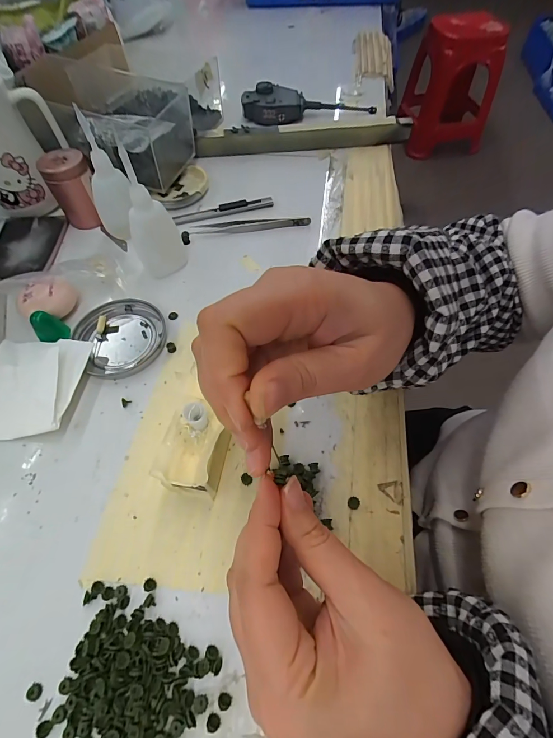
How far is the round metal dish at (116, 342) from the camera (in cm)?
30.2
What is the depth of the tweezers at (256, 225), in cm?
37.1
